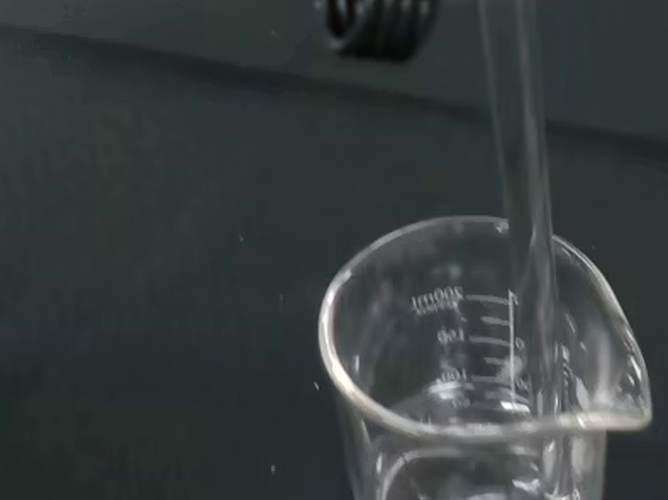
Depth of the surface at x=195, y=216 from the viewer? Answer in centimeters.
Roughly 41.7 centimeters.
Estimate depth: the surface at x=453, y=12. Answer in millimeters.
Roughly 500 millimeters.
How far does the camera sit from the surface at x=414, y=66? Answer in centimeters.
Roughly 47.2 centimeters.
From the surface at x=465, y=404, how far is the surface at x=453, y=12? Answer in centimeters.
Roughly 26.7 centimeters.
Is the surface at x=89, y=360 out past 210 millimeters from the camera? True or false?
True.
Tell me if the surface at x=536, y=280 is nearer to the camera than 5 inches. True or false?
False.
